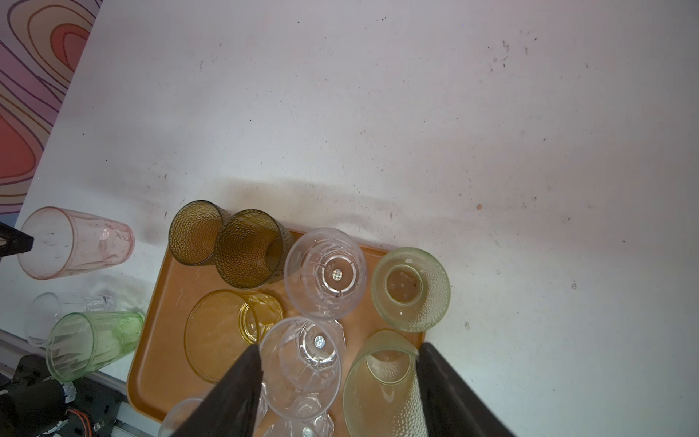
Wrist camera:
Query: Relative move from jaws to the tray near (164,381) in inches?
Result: left 9.4 / down 10.2 / forward 6.0
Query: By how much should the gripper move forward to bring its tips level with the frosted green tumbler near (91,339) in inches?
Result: 5.9
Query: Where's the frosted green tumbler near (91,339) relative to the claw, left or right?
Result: left
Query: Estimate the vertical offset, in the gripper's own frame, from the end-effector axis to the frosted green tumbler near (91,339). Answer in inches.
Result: down 6.9
